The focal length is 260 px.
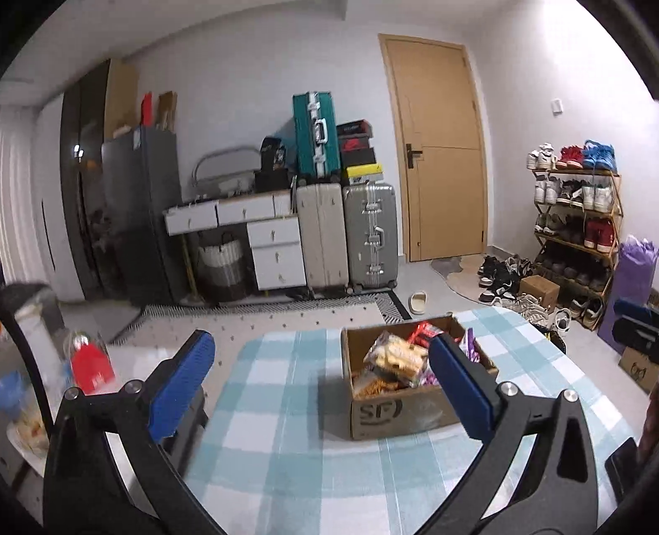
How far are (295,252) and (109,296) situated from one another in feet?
6.69

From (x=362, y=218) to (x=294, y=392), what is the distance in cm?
151.0

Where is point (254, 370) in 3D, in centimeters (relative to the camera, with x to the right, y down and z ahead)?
(-16.1, 22.3, 50.7)

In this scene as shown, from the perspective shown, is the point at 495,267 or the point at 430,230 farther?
the point at 430,230

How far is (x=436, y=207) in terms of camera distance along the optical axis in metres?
2.48

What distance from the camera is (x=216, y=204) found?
1.66 metres

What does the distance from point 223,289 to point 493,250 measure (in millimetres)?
3024

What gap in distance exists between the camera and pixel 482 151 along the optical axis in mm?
2311

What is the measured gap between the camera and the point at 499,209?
254.2 cm

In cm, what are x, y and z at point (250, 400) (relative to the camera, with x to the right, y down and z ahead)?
(-14.6, 25.0, 41.9)

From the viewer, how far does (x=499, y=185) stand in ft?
8.04

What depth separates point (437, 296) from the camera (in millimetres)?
1872

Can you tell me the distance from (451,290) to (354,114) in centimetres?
174.6

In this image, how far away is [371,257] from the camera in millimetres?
1908

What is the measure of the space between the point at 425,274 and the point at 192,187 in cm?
233.0

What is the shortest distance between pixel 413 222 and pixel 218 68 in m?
2.51

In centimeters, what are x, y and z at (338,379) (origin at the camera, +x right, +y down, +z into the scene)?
(1.7, 21.5, 46.0)

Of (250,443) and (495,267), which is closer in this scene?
(250,443)

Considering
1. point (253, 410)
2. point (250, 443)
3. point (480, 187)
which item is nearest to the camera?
point (250, 443)

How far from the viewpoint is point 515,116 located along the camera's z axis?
180.9 centimetres

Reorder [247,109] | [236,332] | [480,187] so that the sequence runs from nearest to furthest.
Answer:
1. [236,332]
2. [247,109]
3. [480,187]

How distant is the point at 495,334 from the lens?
0.51 m

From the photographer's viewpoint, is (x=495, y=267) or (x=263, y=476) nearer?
(x=263, y=476)
